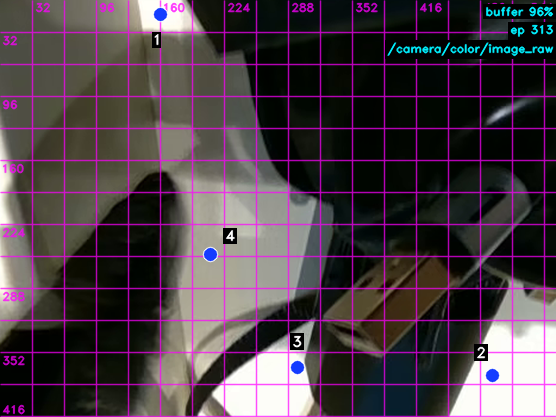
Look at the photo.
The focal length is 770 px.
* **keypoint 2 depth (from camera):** 8 inches
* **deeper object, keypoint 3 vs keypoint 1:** keypoint 3
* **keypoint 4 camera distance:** 8 inches
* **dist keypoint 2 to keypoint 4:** 3 inches
